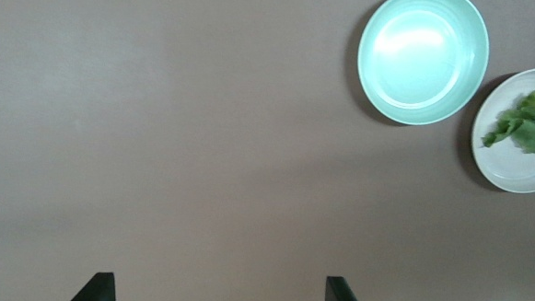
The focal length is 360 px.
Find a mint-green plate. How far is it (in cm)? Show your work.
Position in the image: (423, 54)
Edges: (357, 55), (488, 55)
Apparent size = 488 - 357 = 131 px
Real size ≈ 19.9 cm
Distance from the camera = focal length * real size / apparent size = 360 * 19.9 / 131 = 54.7 cm
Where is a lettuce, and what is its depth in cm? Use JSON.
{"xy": [515, 124], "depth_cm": 55.2}
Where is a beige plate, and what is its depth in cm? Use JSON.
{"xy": [506, 168], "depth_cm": 58.6}
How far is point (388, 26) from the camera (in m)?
0.527
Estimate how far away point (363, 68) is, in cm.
52.7
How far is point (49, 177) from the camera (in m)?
0.548
